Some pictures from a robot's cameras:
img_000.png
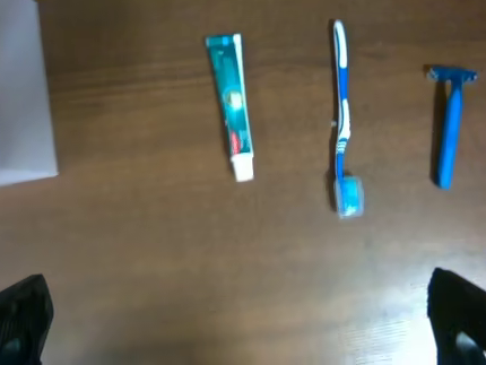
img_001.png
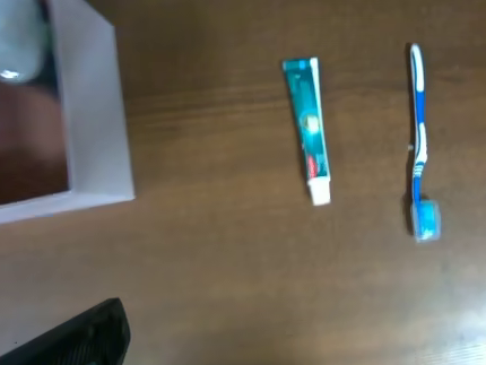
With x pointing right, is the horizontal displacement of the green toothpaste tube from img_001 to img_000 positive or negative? negative
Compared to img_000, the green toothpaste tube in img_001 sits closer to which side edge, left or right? right
